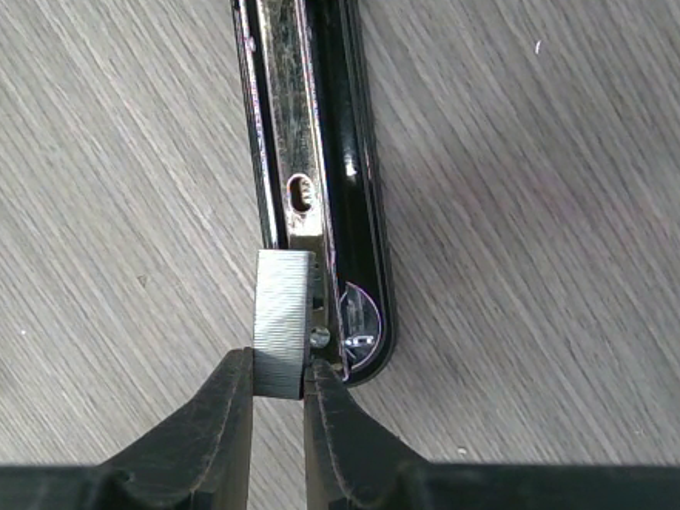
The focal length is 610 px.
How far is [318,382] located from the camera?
119mm

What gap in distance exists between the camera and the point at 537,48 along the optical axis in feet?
0.540

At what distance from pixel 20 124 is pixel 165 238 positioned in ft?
0.196

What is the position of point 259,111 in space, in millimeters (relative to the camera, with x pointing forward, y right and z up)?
(155, -21, 36)

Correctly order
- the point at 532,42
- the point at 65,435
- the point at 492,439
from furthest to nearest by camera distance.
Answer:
the point at 65,435, the point at 492,439, the point at 532,42

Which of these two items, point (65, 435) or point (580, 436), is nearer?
point (580, 436)

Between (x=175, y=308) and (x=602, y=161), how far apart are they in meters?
0.132

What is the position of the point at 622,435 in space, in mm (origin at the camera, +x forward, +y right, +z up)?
(180, 83, -53)

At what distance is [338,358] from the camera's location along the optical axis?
0.540 feet

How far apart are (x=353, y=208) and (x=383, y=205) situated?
1.2 cm

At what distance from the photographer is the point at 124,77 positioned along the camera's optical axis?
18.0cm

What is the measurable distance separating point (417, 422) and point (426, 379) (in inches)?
0.58

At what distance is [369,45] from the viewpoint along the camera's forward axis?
0.170 m

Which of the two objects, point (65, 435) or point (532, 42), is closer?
point (532, 42)

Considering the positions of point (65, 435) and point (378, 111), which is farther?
point (65, 435)

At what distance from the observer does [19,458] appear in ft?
0.697

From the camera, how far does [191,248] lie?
18.8 cm

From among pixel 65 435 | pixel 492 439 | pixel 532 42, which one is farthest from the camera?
pixel 65 435

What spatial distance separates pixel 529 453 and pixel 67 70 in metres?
0.184

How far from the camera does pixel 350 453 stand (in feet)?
0.275

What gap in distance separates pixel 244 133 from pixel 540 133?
82 mm

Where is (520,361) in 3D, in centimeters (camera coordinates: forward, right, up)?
(18.0, 5.3, -3.1)

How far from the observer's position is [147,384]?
0.199 m
